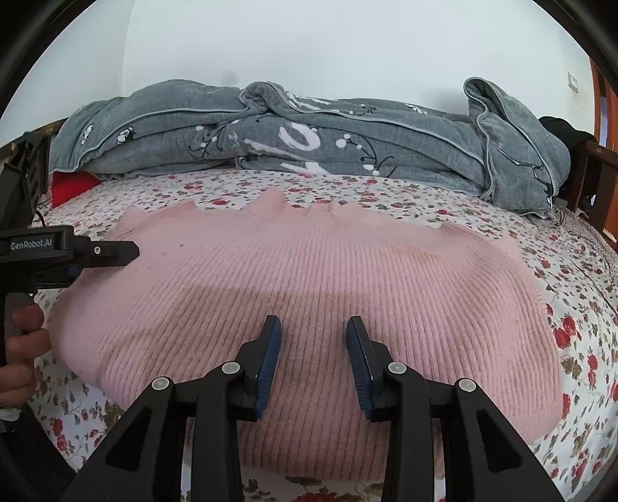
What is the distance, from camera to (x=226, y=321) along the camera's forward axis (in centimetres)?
11.7

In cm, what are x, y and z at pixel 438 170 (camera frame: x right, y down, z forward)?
(29.2, -21.7, 47.1)

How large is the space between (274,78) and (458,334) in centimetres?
93.5

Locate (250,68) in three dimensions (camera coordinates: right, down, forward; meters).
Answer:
(-0.238, -0.732, 0.649)

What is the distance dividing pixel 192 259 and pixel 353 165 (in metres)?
0.431

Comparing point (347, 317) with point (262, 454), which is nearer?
point (262, 454)

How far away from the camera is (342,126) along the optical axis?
46.3 centimetres

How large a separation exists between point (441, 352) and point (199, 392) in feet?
0.350

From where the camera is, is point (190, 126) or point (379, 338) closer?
point (379, 338)

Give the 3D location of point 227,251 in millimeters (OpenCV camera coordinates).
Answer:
(-62, -8, 165)

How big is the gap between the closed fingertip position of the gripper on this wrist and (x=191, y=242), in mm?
120

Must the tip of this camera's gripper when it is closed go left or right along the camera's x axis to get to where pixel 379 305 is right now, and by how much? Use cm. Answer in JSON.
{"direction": "right", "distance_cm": 3.5}

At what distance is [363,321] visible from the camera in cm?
12.0

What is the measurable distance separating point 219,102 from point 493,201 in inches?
29.30

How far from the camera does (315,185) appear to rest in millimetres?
433

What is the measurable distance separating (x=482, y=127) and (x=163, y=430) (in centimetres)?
70.6

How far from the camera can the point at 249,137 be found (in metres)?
0.474

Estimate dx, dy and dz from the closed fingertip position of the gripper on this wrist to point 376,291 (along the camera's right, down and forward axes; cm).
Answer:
(3.6, -2.0, 0.7)

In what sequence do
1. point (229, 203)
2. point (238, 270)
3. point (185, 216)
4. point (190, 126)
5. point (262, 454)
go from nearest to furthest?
1. point (262, 454)
2. point (238, 270)
3. point (185, 216)
4. point (229, 203)
5. point (190, 126)

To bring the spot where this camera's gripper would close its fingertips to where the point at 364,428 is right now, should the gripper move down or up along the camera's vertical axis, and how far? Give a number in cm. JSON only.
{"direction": "down", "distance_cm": 2.9}

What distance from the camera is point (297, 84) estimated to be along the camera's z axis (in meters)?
0.677

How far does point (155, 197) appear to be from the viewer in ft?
1.236

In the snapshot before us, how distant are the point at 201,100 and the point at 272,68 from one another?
35.6cm

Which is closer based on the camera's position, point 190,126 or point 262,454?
point 262,454

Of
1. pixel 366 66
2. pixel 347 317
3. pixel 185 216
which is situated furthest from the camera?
pixel 366 66

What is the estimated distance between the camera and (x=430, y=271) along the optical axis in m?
0.147

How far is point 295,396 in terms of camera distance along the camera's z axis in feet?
0.290
